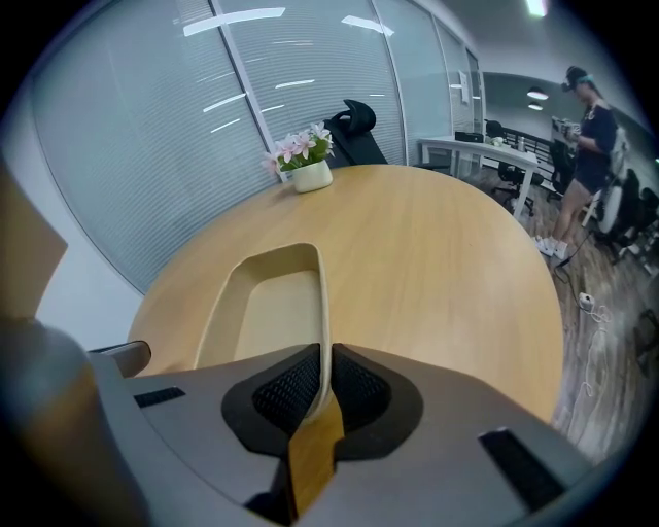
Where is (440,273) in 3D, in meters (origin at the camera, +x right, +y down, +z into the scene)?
(0.120, 0.007, 0.147)

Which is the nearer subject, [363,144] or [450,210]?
[450,210]

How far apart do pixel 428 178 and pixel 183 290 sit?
643mm

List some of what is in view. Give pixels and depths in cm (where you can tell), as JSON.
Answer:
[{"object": "flower pot", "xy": [310, 176], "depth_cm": 41.6}, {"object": "person", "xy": [589, 125]}]

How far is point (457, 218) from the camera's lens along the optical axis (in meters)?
0.201

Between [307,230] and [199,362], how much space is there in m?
0.246

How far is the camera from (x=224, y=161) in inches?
22.12

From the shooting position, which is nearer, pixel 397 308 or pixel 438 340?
pixel 438 340

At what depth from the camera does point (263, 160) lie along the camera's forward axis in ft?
2.142

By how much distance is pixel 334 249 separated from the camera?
21.9cm

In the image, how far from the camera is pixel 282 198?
0.482 m

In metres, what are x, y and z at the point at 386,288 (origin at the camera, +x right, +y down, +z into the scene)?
(0.060, 0.022, 0.153)

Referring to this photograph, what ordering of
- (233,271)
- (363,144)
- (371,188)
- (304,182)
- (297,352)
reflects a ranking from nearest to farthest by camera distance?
(297,352), (233,271), (371,188), (304,182), (363,144)

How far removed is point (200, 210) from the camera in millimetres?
608

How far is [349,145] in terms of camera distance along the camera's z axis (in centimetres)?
59.9

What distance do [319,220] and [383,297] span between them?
0.661 ft

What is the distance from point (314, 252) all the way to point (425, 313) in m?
0.120

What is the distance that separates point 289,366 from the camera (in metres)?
0.073
